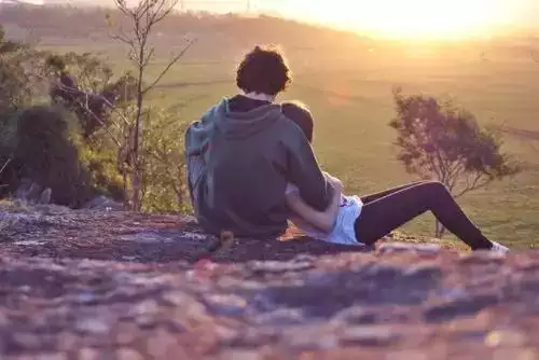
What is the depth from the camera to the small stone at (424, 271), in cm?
241.4
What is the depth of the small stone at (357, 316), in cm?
206.4
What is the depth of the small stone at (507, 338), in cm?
179.2
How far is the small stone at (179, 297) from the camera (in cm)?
227.7
